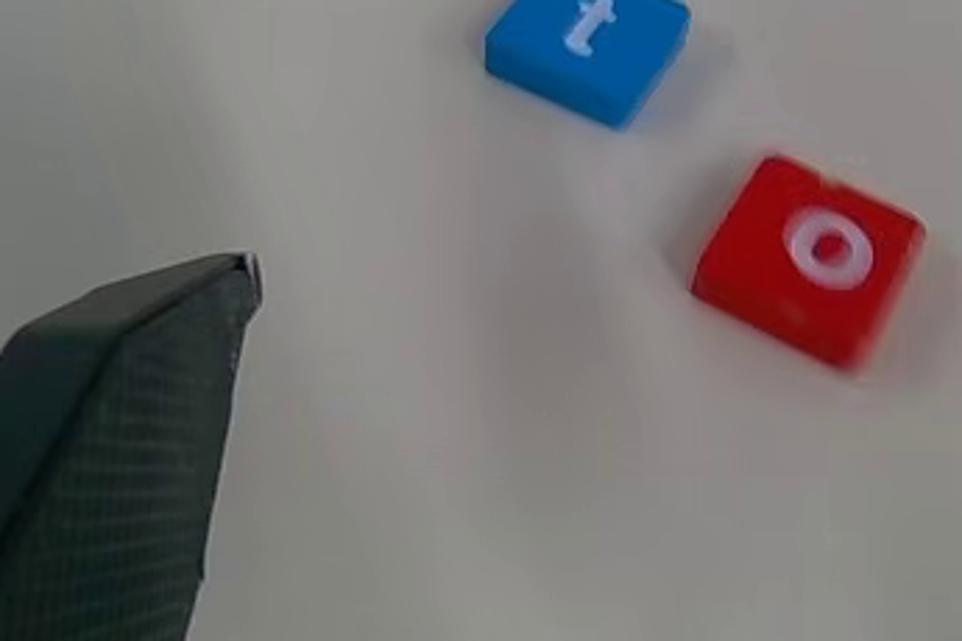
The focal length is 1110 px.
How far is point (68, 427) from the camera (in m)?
0.067
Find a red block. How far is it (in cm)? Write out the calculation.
Position in the image: (810, 257)
Endpoints: (727, 218), (894, 301)
Size in pixels = sqrt((894 - 727)**2 + (301 - 218)**2) = 186 px
Actual size ~ 3.3 cm
Depth = focal length * actual size / size in pixels = 1110 * 3.3 / 186 = 19.7 cm
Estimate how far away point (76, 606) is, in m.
0.066
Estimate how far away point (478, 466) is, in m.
0.182
